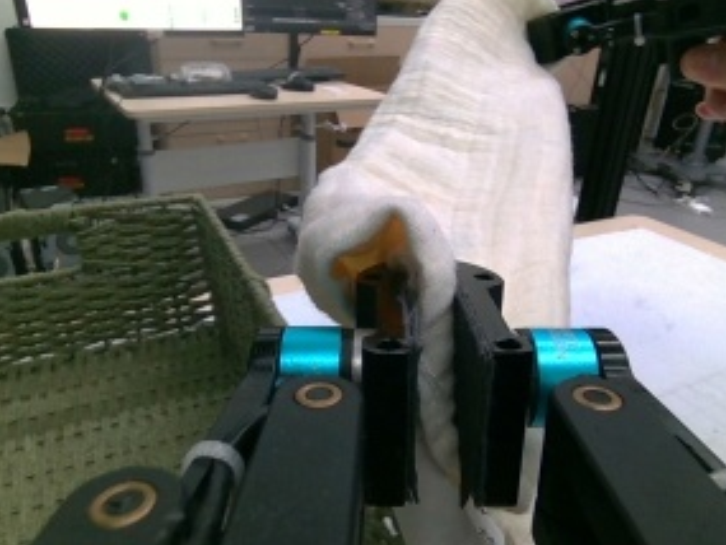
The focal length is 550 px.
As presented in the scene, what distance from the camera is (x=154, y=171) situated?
186.6 cm

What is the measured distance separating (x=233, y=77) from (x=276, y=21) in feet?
0.74

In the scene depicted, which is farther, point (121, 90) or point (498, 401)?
point (121, 90)

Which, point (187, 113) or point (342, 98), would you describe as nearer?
point (187, 113)

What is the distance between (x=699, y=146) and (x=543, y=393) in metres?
4.01

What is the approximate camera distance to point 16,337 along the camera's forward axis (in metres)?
0.40

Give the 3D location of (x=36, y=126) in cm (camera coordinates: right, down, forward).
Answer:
(-147.2, -66.2, 251.4)

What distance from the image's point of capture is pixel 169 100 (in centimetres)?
152.0

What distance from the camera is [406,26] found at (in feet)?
8.99

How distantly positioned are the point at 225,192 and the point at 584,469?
274.3 cm

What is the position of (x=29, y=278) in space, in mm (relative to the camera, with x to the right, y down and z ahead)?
(-234, 5, 388)

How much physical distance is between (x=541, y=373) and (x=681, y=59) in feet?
0.91

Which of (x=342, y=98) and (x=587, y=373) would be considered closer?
(x=587, y=373)

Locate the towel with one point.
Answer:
[475,169]

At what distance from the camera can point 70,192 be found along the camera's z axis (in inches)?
69.08

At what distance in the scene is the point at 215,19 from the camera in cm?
170.1

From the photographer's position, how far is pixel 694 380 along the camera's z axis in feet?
1.42

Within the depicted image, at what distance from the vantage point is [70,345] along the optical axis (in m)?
0.41
